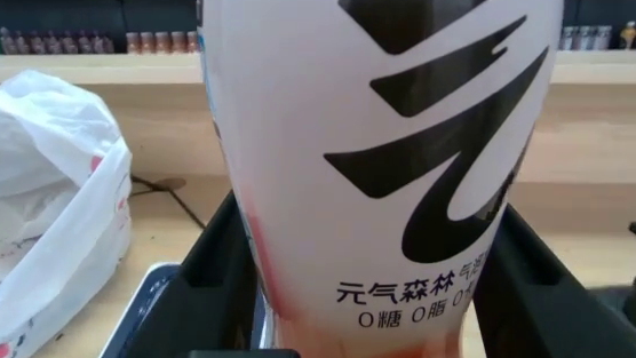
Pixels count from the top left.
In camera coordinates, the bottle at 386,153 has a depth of 0.057 meters.
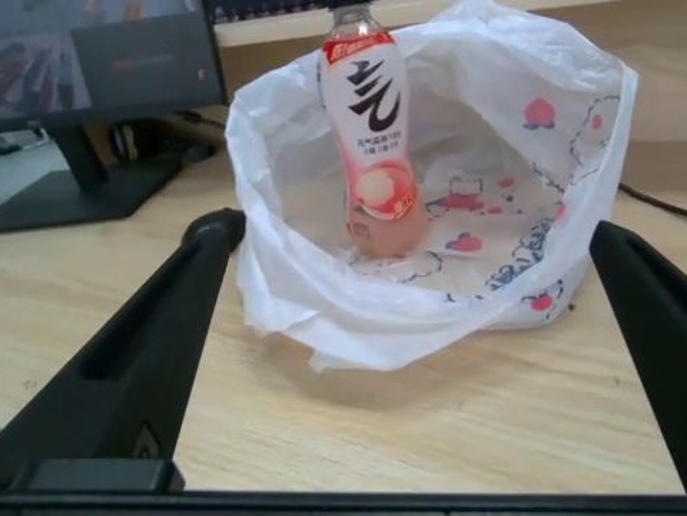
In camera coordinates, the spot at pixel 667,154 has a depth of 0.457 meters.
